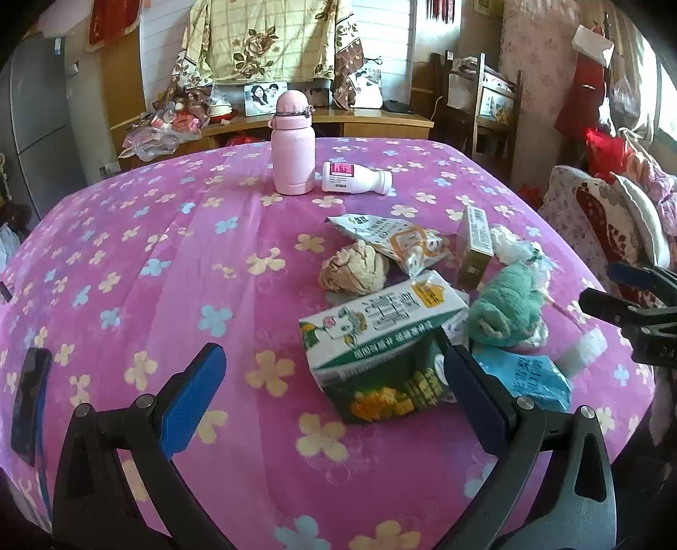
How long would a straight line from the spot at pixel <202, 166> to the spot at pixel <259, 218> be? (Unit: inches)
12.9in
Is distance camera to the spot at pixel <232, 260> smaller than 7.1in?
No
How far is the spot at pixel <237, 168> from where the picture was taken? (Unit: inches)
19.9in
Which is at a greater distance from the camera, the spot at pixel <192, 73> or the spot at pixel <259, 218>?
The spot at pixel <192, 73>
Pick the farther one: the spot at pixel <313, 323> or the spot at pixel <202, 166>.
The spot at pixel <202, 166>
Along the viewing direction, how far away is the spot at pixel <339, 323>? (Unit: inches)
7.1in
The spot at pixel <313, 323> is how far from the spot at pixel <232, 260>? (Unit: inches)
6.1in
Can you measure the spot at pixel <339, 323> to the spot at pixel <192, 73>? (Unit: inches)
60.7in
